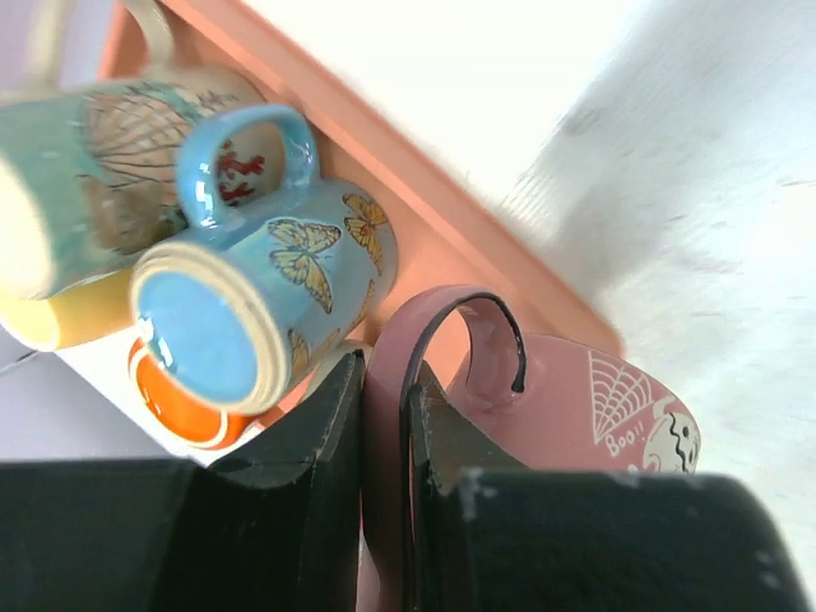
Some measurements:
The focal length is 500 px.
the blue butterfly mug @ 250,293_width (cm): 11.9
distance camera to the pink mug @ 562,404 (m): 0.143
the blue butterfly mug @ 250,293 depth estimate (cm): 18.7
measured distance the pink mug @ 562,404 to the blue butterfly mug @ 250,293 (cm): 11.7
